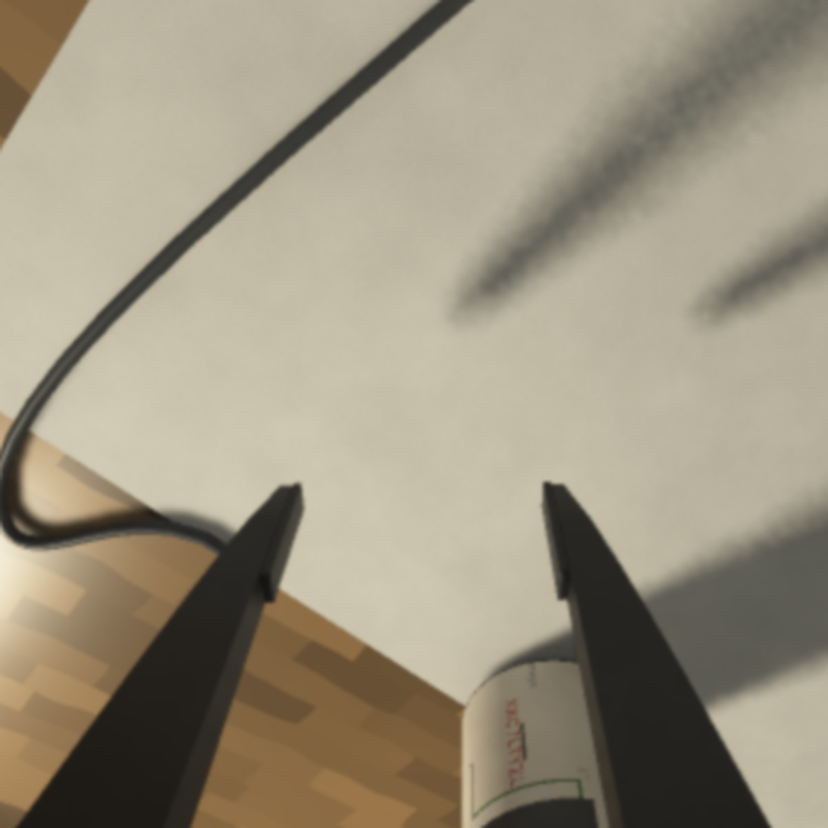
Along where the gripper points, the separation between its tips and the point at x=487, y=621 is 3.9 cm.
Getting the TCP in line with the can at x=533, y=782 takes 3.2 cm right and 10.0 cm down.
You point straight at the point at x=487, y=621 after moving 1.9 cm right and 8.3 cm down.
